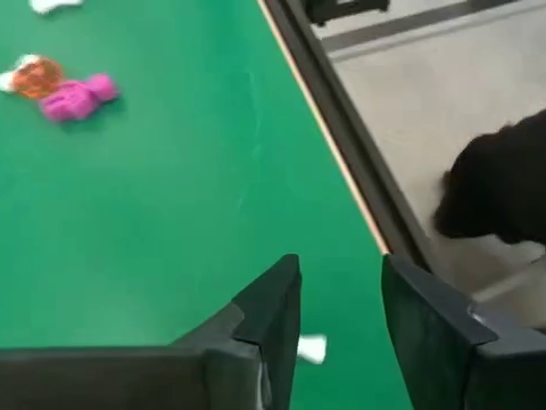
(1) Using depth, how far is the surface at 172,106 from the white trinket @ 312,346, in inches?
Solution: Roughly 5.4 in.
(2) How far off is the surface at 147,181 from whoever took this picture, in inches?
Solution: 7.2 in from the camera.
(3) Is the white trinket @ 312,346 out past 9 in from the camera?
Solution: No
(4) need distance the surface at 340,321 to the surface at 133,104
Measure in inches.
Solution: I get 5.9 in.
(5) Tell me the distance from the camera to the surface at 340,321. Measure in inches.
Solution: 6.2 in, roughly.
